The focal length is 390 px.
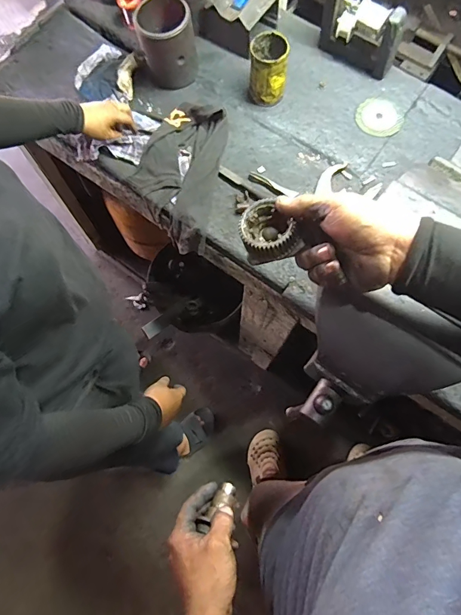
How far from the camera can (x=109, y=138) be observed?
807 mm

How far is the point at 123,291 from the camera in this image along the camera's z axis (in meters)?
1.657

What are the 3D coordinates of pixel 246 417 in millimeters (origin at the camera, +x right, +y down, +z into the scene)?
(59, 410, 1471)

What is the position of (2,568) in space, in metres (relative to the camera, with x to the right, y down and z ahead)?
(-0.753, 0.862, 1.297)

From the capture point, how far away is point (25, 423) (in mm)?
447

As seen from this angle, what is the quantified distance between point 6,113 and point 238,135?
440 mm

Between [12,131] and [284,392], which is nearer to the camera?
[12,131]

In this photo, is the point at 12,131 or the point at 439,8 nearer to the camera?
the point at 12,131

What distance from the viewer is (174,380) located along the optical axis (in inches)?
58.27

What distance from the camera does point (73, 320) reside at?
1.777 feet

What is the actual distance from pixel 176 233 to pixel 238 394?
835mm

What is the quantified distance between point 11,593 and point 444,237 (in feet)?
5.346

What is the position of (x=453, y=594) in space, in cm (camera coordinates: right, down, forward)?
(14.1, 18.1, 24.8)

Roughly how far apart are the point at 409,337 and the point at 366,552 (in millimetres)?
226

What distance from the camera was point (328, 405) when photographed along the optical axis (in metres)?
0.540

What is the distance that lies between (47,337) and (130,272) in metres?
1.126

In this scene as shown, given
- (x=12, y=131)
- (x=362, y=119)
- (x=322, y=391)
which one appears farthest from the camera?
(x=362, y=119)

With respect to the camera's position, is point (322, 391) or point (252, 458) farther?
point (252, 458)

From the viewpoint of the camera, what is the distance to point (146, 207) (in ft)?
2.777

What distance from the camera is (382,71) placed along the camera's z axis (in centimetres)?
84.7

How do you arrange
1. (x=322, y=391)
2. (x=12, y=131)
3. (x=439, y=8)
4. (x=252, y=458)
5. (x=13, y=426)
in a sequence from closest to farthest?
(x=13, y=426) < (x=322, y=391) < (x=12, y=131) < (x=252, y=458) < (x=439, y=8)

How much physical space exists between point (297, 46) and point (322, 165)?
12.25 inches

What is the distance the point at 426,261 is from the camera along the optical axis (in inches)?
13.89
